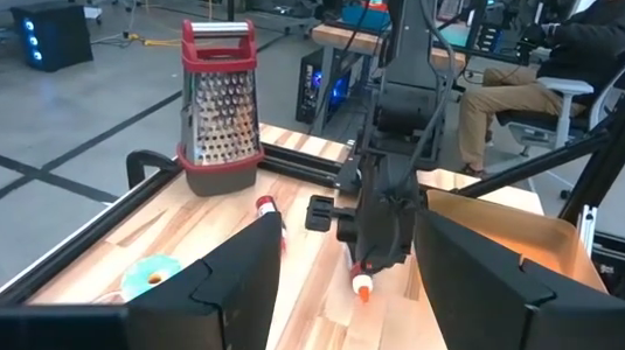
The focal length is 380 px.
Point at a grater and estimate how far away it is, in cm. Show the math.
Pixel: (220, 151)
Opposite edges: (220, 22), (220, 194)
Span in pixels = 194 − 22 = 172 px
True span ≈ 31.1 cm
Distance = focal length × true span ÷ span in pixels = 380 × 31.1 ÷ 172 = 68.7 cm
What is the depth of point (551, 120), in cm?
210.4
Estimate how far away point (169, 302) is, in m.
0.06
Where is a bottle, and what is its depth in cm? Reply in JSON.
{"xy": [264, 203], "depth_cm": 66.6}
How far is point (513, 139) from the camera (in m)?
2.50
